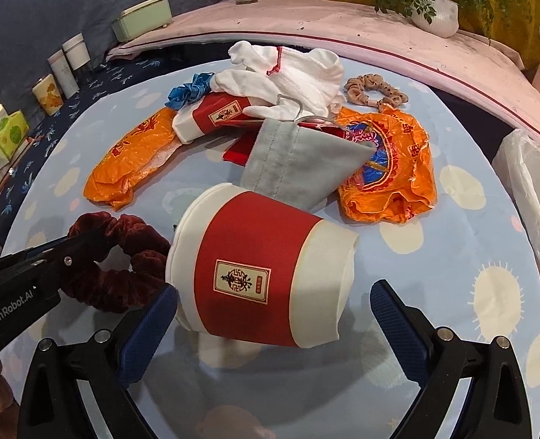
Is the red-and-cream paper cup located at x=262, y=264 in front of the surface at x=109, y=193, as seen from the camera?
yep
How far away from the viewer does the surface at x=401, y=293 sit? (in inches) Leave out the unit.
5.0
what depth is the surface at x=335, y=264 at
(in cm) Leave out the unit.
8.7
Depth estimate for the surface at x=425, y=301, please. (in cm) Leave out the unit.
12.1
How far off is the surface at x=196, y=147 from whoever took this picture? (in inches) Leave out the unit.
8.5
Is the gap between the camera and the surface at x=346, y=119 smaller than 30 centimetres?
yep
